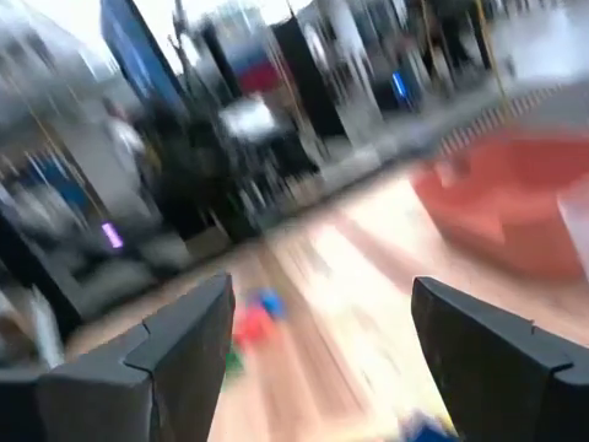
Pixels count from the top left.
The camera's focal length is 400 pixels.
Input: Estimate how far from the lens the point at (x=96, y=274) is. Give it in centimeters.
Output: 77.9 cm
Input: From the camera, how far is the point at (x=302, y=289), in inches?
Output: 19.4 in
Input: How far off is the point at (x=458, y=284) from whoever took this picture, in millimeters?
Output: 380 mm
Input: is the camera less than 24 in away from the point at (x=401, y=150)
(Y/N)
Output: N
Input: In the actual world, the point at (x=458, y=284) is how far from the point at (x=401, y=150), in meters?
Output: 0.478 m
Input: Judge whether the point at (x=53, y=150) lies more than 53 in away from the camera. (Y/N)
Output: Y
